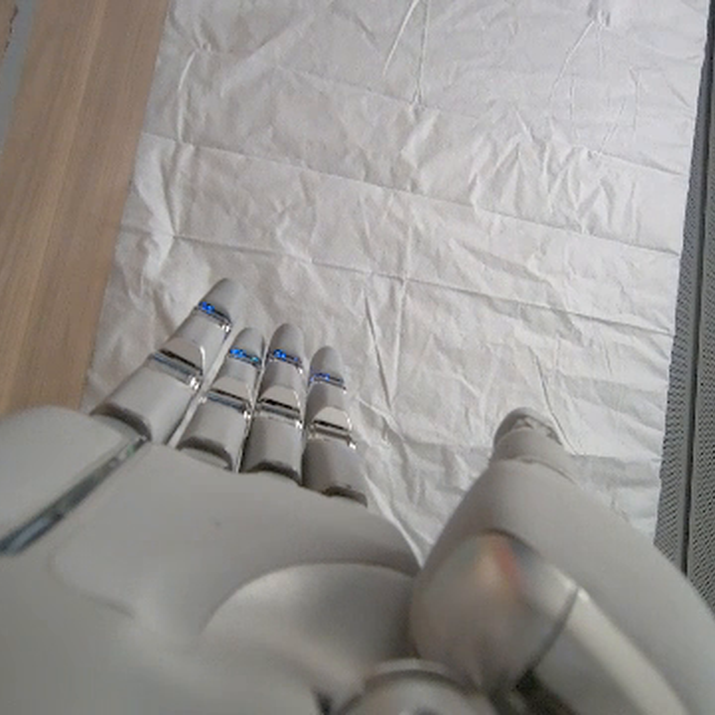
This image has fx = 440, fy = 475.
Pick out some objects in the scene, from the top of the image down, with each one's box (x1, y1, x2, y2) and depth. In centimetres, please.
- white crumpled sheet: [85, 0, 707, 552]; 63.4 cm
- grey perforated metal panel: [655, 58, 711, 568]; 137.2 cm

